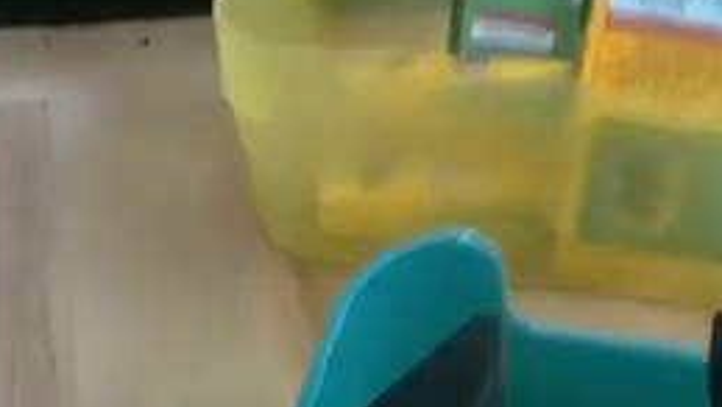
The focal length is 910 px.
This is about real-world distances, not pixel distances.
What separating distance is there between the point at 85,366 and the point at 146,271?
0.103 feet

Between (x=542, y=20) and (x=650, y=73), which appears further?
(x=542, y=20)

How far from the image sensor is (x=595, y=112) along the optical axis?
21.2cm

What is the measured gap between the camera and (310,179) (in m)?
0.230

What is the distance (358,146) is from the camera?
0.733 feet

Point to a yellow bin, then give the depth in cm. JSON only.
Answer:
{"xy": [575, 135], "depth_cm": 21.5}

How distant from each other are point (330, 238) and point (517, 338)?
78 mm

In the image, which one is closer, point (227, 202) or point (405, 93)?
point (405, 93)

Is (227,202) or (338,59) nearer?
(338,59)

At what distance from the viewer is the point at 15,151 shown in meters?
0.279

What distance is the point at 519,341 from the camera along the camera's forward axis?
0.570 feet

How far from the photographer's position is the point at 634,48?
210mm

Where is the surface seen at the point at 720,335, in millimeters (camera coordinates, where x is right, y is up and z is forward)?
(40, -15, 97)

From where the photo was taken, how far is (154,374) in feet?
0.709

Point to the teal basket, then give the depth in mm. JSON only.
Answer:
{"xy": [408, 285], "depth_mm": 162}

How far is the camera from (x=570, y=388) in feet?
0.582

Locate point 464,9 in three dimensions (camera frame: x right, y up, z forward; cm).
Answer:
(3.1, 5.7, 26.6)

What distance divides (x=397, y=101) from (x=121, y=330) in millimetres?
84

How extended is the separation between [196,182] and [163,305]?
0.048 m
